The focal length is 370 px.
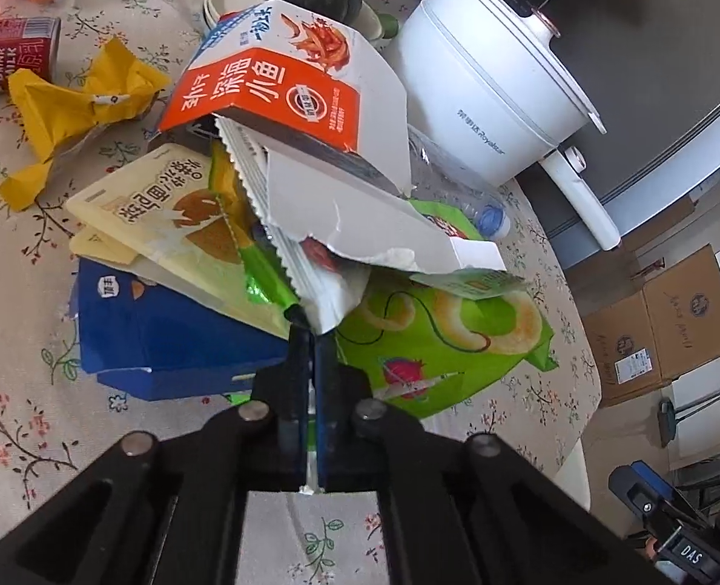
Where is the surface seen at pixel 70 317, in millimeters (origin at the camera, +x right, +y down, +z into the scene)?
(-138, 17, 141)

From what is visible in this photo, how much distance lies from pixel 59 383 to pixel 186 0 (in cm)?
37.2

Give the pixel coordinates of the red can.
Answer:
[0,54]

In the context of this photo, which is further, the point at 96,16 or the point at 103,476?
the point at 96,16

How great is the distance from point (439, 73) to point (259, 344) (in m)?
0.295

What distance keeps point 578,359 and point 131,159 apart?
0.530 meters

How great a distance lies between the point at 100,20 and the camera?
0.642 ft

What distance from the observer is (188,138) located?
204mm

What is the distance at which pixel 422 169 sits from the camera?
1.191 ft

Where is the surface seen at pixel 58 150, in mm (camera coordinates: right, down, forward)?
(-155, -69, 135)

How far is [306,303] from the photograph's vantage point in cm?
11.6

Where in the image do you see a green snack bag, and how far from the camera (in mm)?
[423, 340], 141 mm

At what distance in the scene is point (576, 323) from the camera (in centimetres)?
46.8

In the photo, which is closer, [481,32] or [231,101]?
[231,101]

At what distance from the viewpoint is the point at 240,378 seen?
135 mm

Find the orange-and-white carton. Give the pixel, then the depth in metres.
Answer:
(290, 85), 0.181 metres

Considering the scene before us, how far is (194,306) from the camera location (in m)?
0.127

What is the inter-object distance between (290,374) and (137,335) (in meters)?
0.056

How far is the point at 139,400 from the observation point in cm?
15.1

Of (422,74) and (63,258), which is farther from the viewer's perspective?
(422,74)
